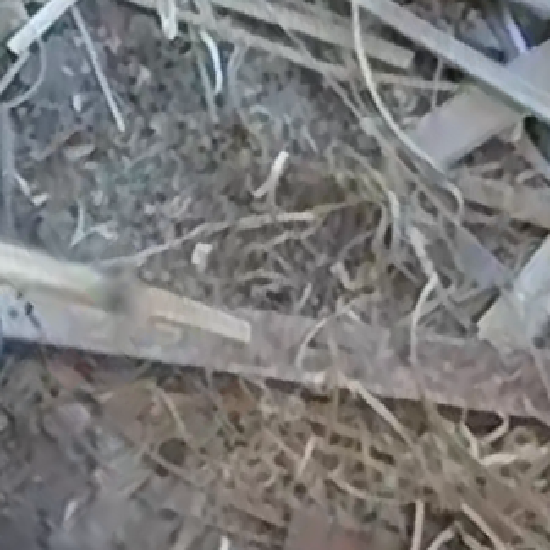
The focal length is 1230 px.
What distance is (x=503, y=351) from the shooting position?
95.1 cm

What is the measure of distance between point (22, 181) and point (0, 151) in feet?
0.119

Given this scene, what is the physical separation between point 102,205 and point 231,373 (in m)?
0.205

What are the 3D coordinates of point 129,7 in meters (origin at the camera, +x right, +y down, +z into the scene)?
(-0.139, -0.256, 1.163)

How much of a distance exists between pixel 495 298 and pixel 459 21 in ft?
0.934

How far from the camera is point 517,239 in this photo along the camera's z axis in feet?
3.423

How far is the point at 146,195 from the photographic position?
3.529 feet

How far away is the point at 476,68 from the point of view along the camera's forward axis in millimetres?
1115

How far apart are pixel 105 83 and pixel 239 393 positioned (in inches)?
13.09

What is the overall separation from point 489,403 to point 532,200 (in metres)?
0.201

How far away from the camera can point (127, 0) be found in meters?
1.167

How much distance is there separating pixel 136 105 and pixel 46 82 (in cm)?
9.0

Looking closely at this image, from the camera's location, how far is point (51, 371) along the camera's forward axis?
39.20 inches

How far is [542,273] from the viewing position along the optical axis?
1029 mm

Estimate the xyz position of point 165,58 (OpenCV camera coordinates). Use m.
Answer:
(-0.103, -0.202, 1.140)

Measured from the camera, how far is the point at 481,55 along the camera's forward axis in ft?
3.712

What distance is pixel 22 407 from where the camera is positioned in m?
0.986

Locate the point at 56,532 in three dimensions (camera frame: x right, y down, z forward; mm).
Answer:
(-168, 197, 949)
